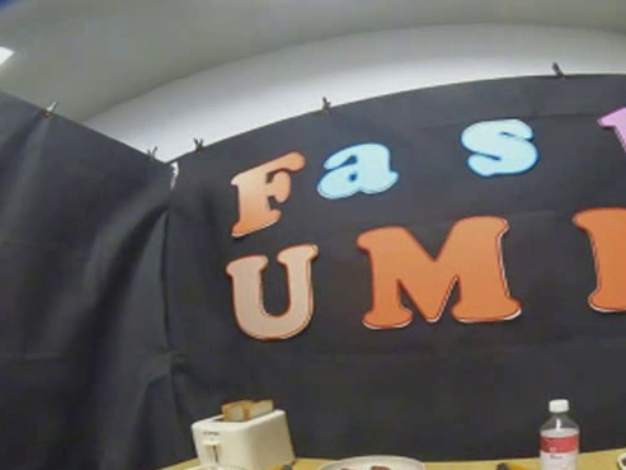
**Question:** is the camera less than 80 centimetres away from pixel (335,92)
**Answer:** nope

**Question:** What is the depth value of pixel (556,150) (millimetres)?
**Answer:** 832 millimetres

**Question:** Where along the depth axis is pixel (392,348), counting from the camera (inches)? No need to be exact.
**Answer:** 34 inches

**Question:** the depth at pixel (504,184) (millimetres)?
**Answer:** 862 millimetres

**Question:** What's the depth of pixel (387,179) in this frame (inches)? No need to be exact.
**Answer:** 39 inches

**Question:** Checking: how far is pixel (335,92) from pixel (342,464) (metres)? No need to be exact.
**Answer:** 1.23 metres

